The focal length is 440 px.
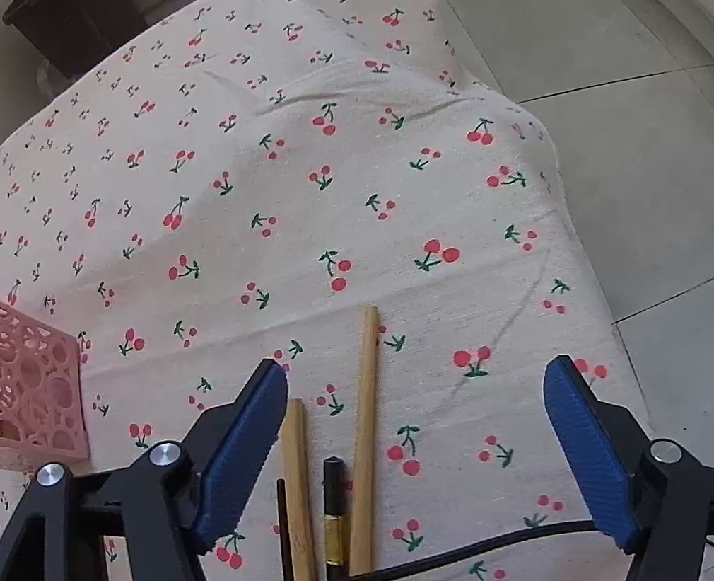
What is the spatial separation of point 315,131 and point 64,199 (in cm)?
18.1

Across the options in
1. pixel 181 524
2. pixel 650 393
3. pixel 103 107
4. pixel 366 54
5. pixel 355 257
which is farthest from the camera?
pixel 650 393

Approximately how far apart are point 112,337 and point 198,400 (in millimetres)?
66

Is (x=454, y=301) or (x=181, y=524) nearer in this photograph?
(x=181, y=524)

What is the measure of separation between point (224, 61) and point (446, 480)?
0.254 meters

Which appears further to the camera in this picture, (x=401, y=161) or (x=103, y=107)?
(x=103, y=107)

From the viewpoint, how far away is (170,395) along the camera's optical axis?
7.08 inches

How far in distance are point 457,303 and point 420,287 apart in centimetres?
1.5

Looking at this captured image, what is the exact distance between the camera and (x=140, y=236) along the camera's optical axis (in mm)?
203

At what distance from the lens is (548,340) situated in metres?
0.147

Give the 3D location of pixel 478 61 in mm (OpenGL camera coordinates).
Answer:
(161, 314, -522)

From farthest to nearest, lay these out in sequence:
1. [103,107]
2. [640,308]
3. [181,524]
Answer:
[640,308] → [103,107] → [181,524]

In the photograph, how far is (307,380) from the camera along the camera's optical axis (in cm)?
16.6

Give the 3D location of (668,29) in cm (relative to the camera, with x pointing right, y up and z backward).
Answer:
(48.5, 41.3, -46.6)

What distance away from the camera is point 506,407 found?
0.144 m

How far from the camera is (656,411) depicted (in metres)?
0.338

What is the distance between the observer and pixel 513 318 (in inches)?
6.03

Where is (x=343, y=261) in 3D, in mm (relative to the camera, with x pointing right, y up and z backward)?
(-6, 12, -179)

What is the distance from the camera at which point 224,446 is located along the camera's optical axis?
0.276 ft

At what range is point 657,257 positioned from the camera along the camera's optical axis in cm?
38.1

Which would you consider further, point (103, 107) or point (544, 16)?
point (544, 16)

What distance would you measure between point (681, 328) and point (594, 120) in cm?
27.4

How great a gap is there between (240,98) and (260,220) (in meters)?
0.079
